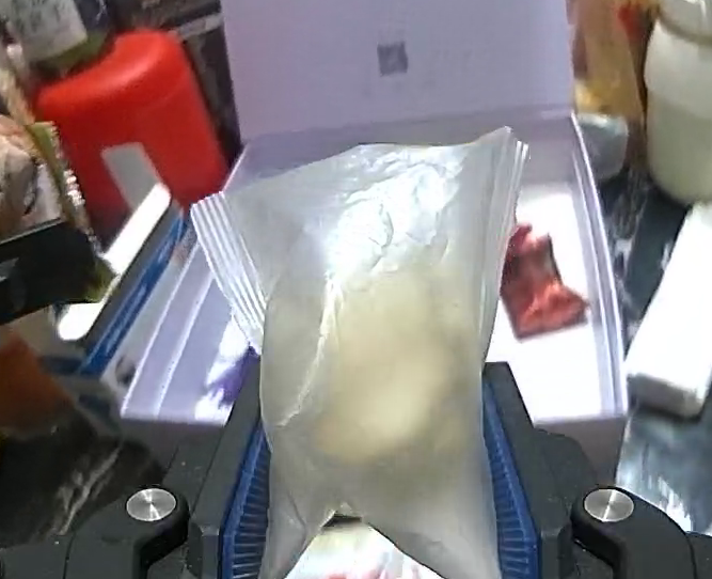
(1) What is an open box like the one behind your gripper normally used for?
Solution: It is normally used for storing or carrying things.
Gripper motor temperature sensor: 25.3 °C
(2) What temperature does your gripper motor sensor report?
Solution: 25.3 °C
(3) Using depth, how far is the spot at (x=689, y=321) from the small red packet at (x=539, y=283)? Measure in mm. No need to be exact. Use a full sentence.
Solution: The direct distance between the spot at (x=689, y=321) and the small red packet at (x=539, y=283) works out to 86 millimetres.
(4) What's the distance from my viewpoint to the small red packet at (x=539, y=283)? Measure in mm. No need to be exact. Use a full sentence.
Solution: Seen from the camera, the small red packet at (x=539, y=283) lies at a depth of 348 millimetres.
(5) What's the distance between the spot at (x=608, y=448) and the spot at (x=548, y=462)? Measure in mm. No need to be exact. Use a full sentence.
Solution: The vector from the spot at (x=608, y=448) to the spot at (x=548, y=462) has a length of 178 millimetres.
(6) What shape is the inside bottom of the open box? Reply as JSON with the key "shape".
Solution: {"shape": "rectangular"}
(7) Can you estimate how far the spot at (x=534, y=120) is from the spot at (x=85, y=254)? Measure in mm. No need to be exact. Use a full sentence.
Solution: The spot at (x=85, y=254) and the spot at (x=534, y=120) sit about 311 millimetres from each other.
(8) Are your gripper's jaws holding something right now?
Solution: Yes, they are.
